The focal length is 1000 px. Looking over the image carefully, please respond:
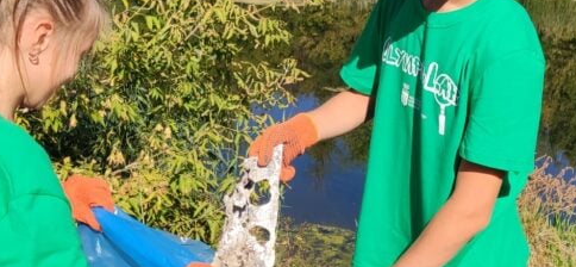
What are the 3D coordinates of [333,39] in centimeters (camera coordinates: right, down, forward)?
(45, -91, 968)

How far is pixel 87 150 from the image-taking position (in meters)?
4.93

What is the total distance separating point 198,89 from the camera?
4164mm

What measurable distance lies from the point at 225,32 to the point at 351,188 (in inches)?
97.7

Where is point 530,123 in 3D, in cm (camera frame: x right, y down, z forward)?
(46, -2, 185)

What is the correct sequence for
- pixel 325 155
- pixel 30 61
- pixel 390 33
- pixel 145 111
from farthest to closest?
1. pixel 325 155
2. pixel 145 111
3. pixel 390 33
4. pixel 30 61

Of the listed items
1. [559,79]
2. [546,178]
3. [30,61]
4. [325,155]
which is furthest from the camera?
[559,79]

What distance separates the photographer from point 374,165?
218 centimetres

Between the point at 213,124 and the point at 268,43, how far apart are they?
1.43ft

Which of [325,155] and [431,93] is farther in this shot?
[325,155]

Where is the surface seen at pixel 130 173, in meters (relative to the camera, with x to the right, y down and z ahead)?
(-0.68, 0.17, 4.39)

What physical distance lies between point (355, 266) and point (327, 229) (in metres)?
3.50

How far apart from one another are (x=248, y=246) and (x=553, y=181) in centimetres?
397

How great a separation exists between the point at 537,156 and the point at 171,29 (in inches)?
142

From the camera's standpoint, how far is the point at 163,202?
403 centimetres

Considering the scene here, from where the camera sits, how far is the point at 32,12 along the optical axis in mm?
1481

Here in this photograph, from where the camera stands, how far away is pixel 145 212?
3992mm

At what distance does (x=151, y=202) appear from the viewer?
4012 millimetres

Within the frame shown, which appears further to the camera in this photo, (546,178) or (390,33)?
(546,178)

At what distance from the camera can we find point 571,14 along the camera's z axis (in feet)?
38.4

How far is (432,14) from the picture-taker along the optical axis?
6.64 ft

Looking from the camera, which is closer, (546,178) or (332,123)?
(332,123)

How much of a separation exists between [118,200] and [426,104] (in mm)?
1979
